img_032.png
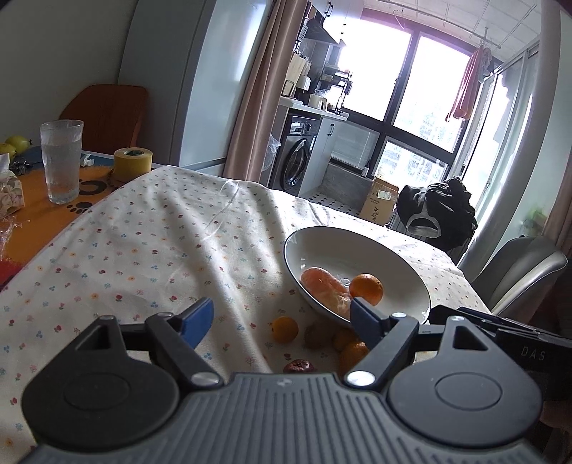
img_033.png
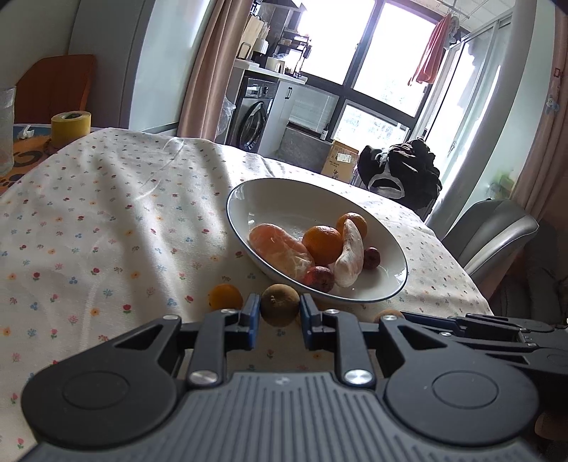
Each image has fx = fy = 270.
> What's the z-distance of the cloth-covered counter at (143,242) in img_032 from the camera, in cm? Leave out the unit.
30.1
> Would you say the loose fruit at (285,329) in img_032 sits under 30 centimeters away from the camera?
yes
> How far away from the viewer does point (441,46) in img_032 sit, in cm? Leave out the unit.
182.5
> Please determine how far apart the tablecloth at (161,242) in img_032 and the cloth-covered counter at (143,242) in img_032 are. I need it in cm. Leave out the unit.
2.4
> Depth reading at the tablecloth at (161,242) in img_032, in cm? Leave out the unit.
31.3
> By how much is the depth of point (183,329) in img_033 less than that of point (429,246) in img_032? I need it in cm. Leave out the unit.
48.2
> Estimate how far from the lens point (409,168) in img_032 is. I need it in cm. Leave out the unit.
258.4
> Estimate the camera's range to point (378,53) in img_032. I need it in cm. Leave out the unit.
219.8
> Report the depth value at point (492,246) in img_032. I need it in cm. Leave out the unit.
105.8
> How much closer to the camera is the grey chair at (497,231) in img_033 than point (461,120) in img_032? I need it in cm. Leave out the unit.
116.1
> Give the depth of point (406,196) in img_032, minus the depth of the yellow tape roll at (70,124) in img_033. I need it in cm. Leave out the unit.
90.4
